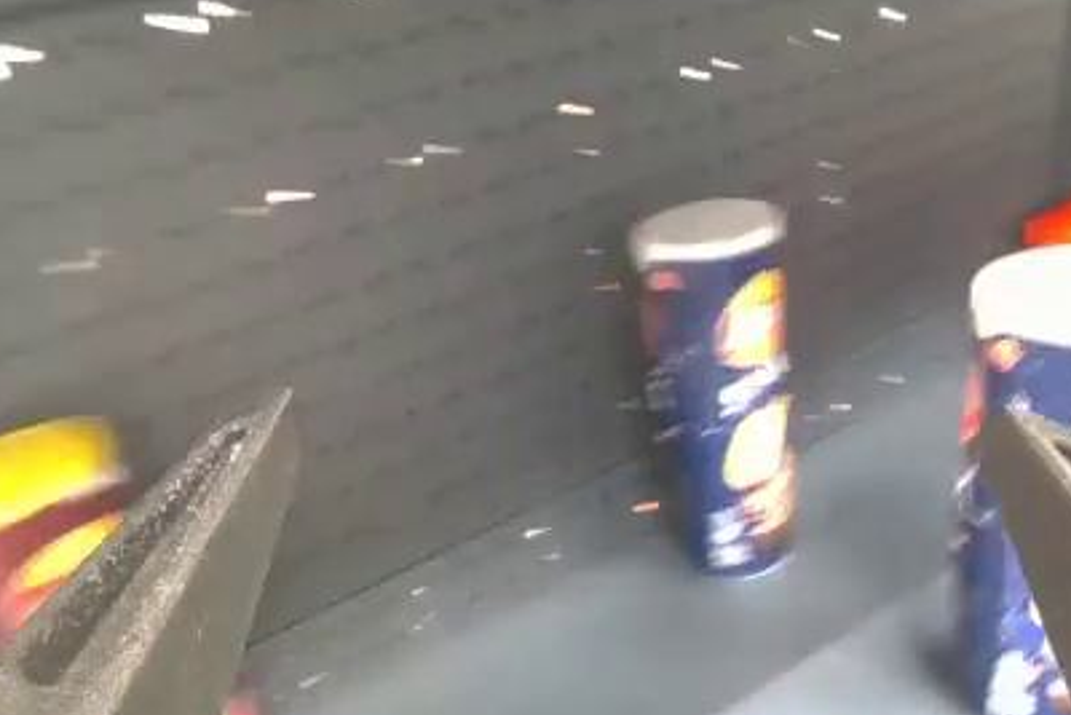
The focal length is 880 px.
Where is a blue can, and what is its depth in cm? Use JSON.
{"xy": [708, 250], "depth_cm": 41.5}
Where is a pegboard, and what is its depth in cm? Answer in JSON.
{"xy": [309, 196], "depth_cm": 39.5}
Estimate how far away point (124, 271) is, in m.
0.368
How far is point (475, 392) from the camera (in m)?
0.475
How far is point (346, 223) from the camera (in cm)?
40.7
